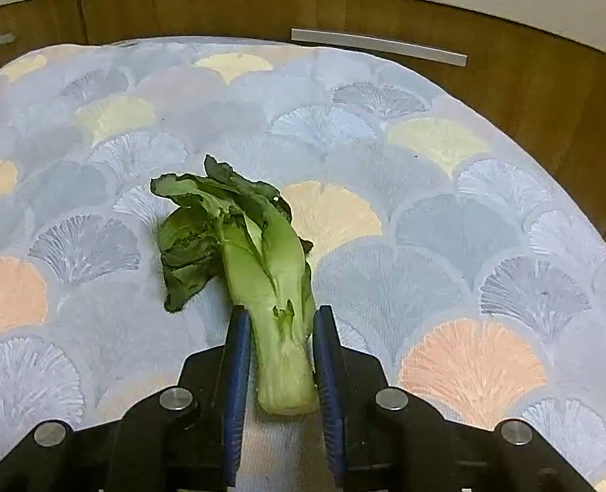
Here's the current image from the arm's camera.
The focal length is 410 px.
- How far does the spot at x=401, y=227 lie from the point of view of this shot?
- ~17.9 centimeters
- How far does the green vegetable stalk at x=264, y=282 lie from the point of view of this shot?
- ~12.9 centimeters
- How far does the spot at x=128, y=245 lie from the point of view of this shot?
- ~16.8 centimeters
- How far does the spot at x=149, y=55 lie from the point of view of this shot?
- ~27.5 centimeters
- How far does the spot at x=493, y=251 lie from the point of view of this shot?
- ~17.1 centimeters
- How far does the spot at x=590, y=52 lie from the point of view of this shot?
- ~25.1 centimeters
